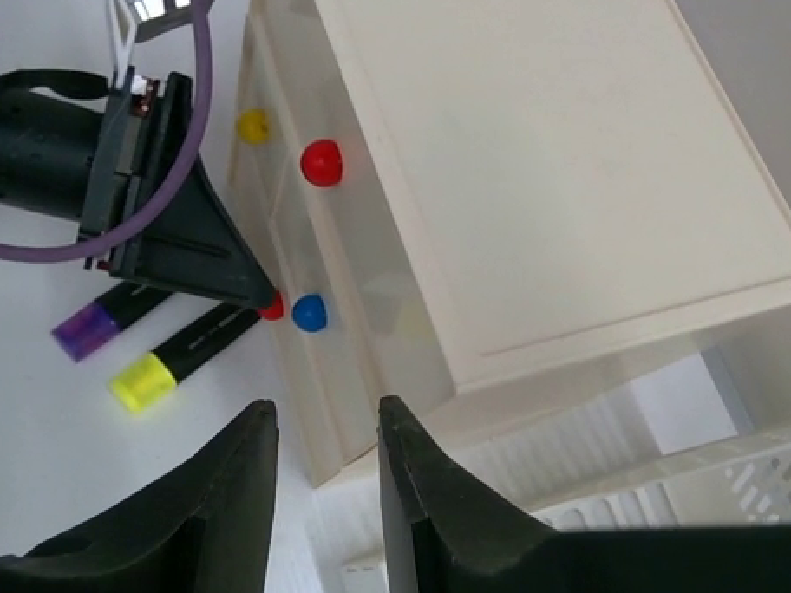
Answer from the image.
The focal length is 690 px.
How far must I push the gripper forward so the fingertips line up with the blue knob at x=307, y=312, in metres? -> 0.140 m.
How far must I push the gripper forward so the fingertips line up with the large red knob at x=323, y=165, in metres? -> 0.144 m.
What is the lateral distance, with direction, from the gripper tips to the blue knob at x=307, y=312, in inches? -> 0.6 in to the left.
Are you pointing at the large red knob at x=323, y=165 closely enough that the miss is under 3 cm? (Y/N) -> N.
